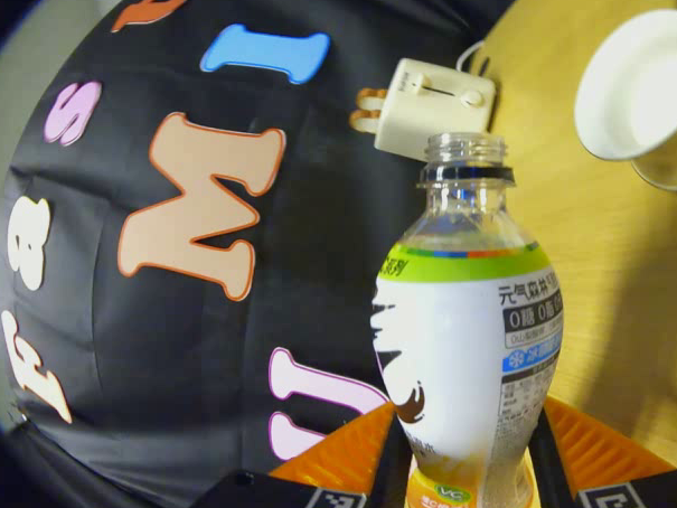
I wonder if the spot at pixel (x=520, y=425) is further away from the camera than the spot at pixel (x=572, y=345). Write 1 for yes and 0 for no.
0
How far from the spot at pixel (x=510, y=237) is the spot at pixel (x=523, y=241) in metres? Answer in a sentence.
I get 0.004 metres.
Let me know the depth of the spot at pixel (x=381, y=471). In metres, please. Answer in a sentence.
It's roughly 0.088 metres from the lens.
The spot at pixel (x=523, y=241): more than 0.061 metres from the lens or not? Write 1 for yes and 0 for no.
1
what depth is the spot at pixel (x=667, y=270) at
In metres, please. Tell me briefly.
Around 0.135 metres.
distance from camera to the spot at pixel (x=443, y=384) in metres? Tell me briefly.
Estimated at 0.088 metres.
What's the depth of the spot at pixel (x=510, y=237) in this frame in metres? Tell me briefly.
About 0.090 metres from the camera.
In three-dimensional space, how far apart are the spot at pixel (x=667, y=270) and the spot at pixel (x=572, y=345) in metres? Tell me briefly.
~0.105 metres
